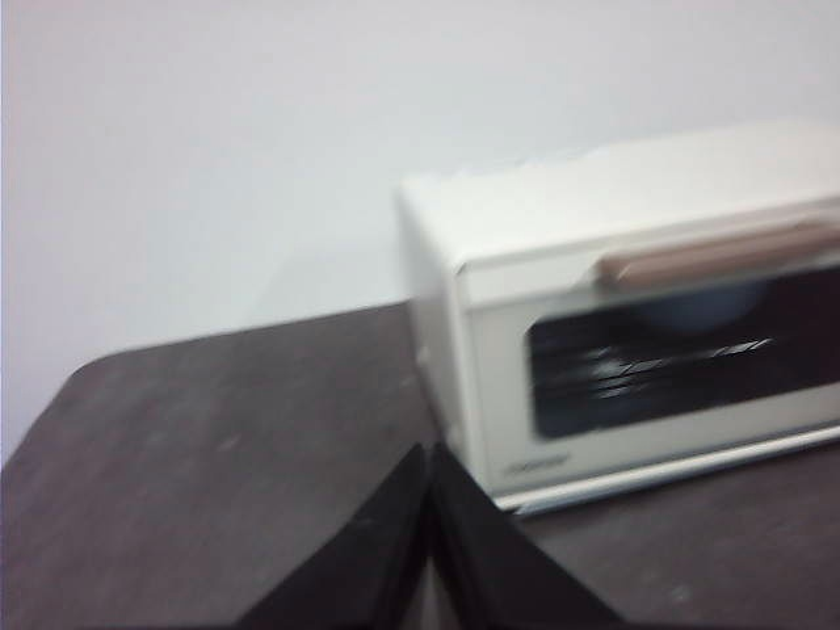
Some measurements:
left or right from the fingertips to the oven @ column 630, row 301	right
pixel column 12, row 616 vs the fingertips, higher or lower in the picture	lower
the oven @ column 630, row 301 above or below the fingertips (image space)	above
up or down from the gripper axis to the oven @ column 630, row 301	down
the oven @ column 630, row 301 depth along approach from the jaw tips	22 centimetres
